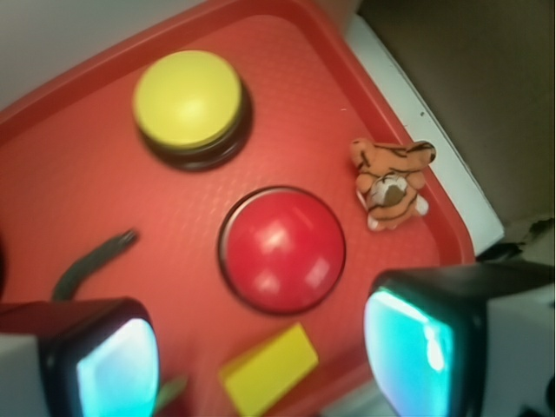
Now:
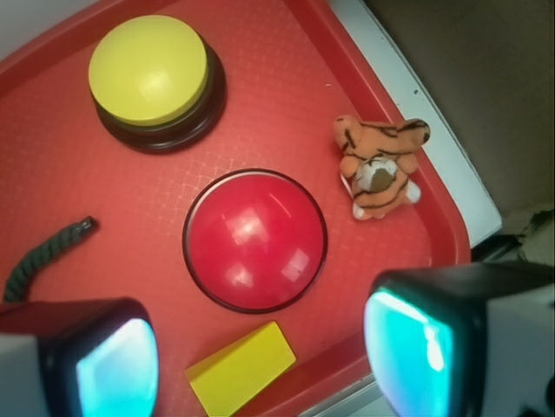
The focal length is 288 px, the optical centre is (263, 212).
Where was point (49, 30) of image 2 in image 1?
[91, 60]
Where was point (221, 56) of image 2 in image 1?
[247, 84]
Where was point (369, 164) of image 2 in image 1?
[382, 181]
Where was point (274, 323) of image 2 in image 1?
[298, 325]
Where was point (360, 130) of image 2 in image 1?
[373, 151]
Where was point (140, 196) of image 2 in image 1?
[176, 210]
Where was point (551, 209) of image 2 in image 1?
[548, 219]
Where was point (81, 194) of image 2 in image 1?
[123, 208]
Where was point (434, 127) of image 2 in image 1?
[439, 145]
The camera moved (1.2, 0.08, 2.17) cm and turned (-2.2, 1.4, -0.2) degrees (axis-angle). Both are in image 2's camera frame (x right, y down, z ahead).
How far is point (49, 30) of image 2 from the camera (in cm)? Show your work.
In image 1: (91, 60)
Lens distortion: too large to triangulate
Depth ≈ 18.4 cm
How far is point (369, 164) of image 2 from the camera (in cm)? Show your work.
In image 1: (382, 181)
Lens distortion: small
Without the rotation = (382, 181) rotated by (2.2, -1.4, 0.2) degrees = (375, 171)
Disparity in y = 171 − 164 = 7 px, too small to triangulate
Depth ≈ 15.7 cm
